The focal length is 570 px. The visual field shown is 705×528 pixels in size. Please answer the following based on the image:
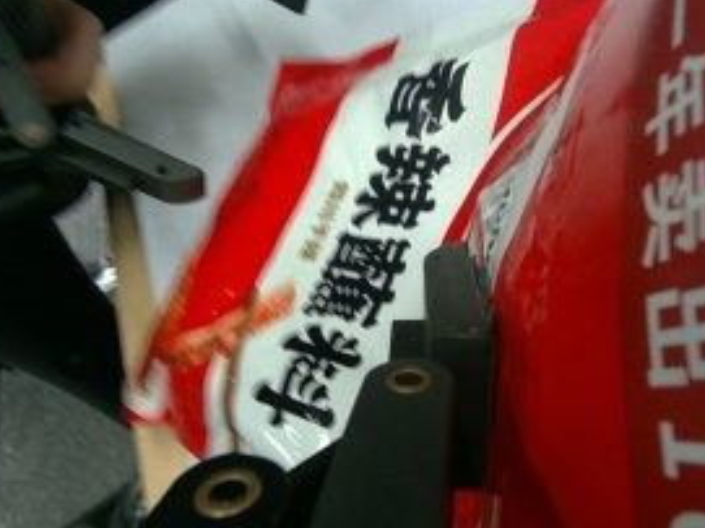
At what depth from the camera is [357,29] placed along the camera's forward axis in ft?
0.784

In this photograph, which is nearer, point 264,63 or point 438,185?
point 438,185

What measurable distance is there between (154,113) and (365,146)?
14.2 centimetres

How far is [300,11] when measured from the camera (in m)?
0.226

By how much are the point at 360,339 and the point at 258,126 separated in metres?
0.122

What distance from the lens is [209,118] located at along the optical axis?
25.9cm

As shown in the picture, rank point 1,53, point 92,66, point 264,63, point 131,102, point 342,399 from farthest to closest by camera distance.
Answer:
point 131,102, point 264,63, point 92,66, point 1,53, point 342,399

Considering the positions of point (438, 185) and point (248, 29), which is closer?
point (438, 185)

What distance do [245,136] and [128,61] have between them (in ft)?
0.373

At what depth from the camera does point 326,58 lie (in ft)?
0.788

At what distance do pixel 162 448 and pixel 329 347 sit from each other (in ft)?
0.208

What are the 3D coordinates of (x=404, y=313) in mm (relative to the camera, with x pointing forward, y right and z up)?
(155, 15, -14)

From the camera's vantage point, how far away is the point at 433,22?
221mm

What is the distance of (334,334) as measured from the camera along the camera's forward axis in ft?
0.524

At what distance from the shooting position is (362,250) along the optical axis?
166 mm

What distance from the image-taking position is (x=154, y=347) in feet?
0.604

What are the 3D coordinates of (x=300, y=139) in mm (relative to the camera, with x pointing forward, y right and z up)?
(195, -17, 42)

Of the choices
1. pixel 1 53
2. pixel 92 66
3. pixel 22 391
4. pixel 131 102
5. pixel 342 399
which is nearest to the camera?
pixel 342 399

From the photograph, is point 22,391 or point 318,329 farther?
point 22,391

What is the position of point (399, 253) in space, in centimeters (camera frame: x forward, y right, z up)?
(16.2, 1.4, 0.3)

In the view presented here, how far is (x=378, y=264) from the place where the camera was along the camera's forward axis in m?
0.163

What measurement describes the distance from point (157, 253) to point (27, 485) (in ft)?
3.383

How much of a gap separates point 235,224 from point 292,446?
0.251 feet
